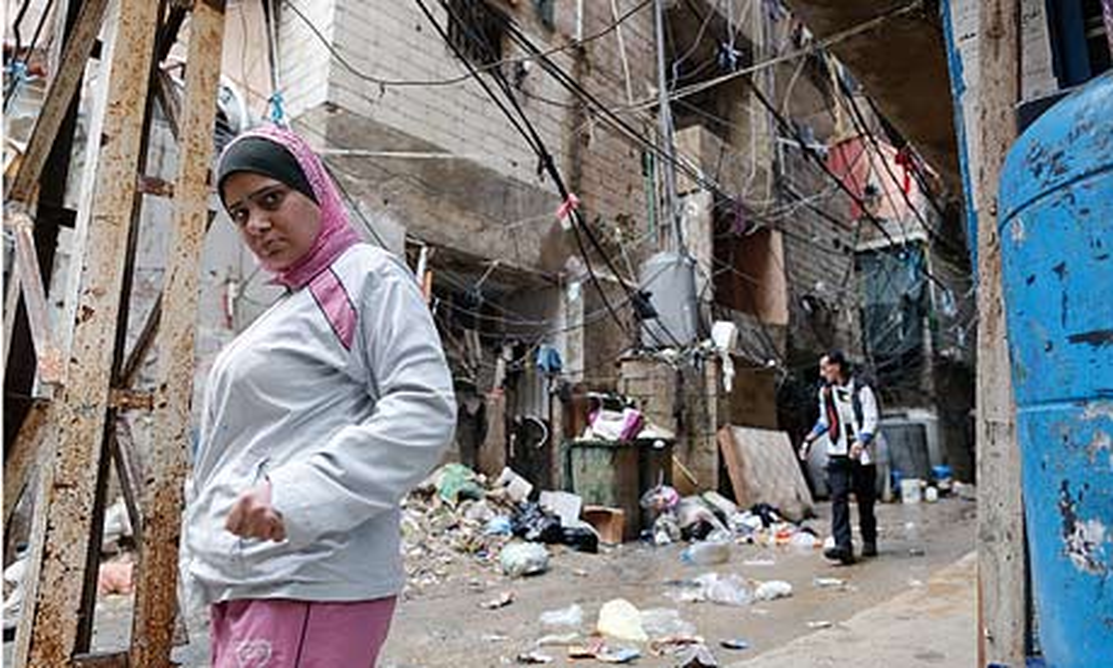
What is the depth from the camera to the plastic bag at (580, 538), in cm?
629.3
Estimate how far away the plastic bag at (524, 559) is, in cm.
543.4
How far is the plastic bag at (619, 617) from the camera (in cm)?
375.4
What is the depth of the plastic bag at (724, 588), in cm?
457.4
